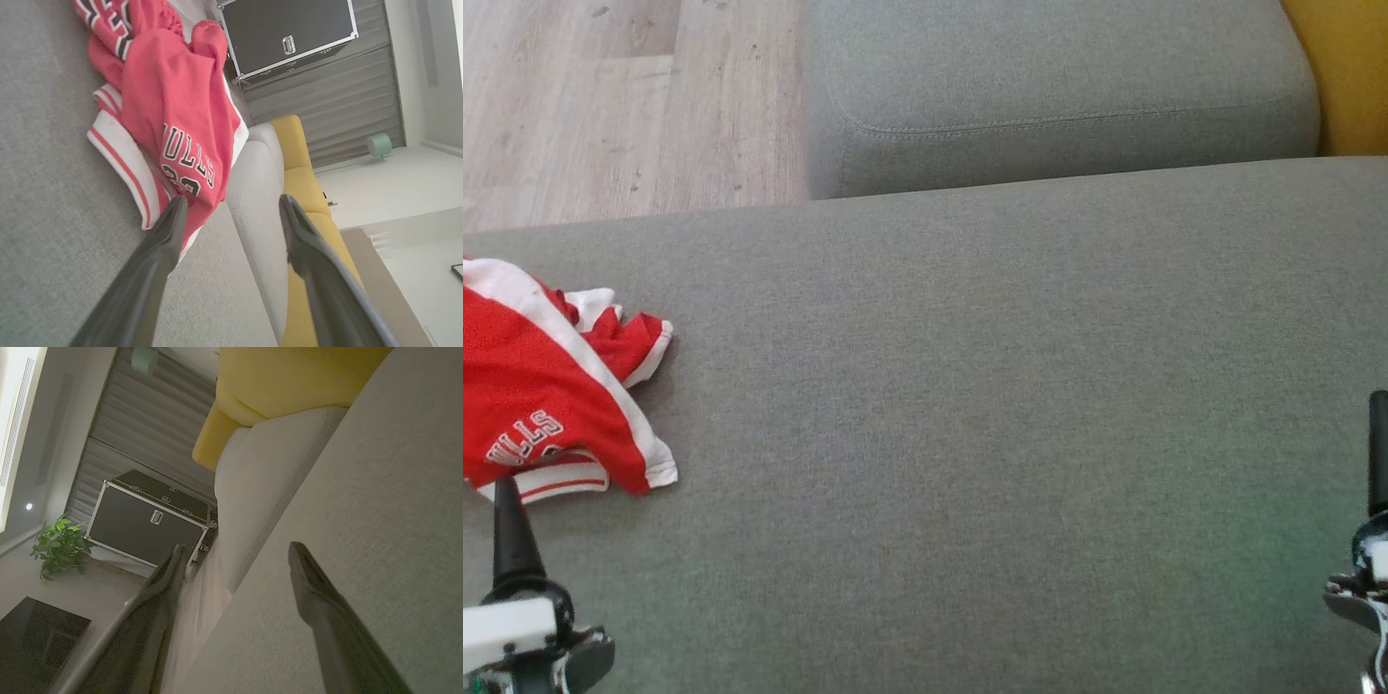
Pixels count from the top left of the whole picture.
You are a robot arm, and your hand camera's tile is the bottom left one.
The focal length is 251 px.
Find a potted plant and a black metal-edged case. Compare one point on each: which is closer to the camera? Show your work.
Potted plant: at (58, 546), depth ≈ 305.0 cm
Black metal-edged case: at (147, 526), depth ≈ 274.6 cm
Depths: 274.6 < 305.0
Closer: black metal-edged case
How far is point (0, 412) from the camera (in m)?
2.274
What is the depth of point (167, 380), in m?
3.245
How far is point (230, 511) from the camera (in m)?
0.880
